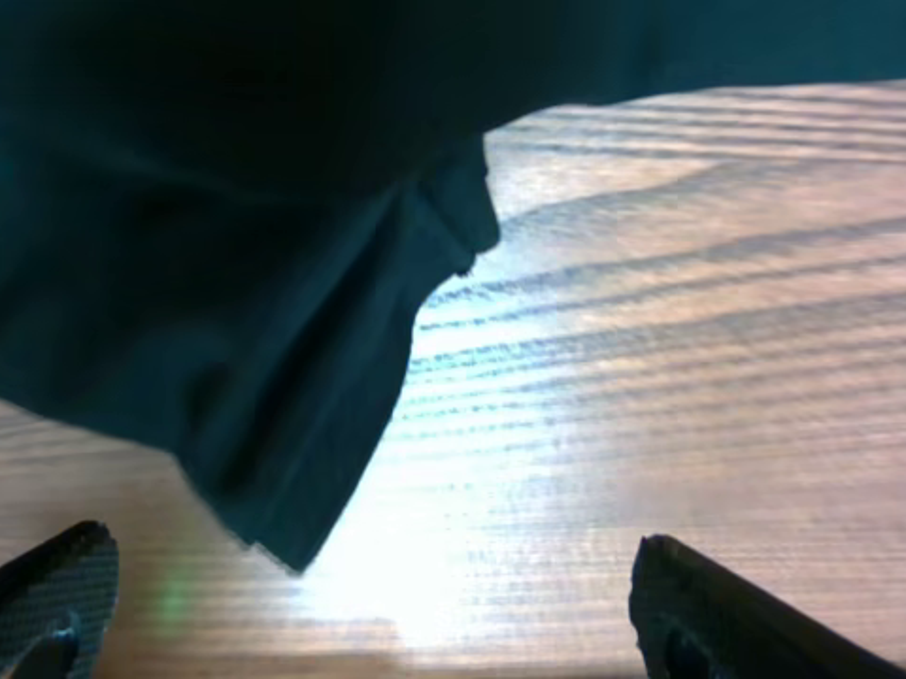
In the end effector's frame, what is the left/right and up/down move toward the dark fabric near x=131, y=204?
Left 5.8 centimeters, then up 3.8 centimeters
What is the depth gap between the gripper fingertips and the dark fabric near x=131, y=204, along the approach direction only?
7.3 centimeters
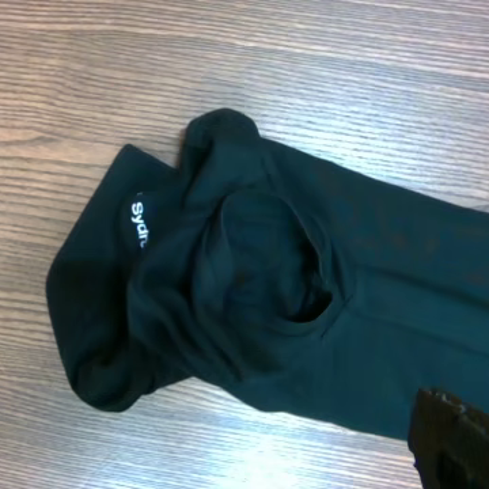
What is the depth gap between the gripper fingertips and the dark fabric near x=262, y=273, along the approach direction only?
21.3 centimeters
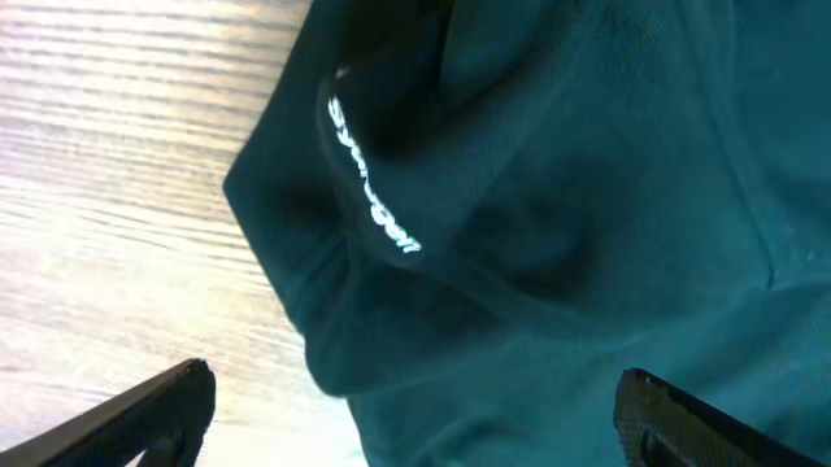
What is the depth gap between the gripper fingertips and the dark fabric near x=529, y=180, along the approach direction only?
9.7 centimeters
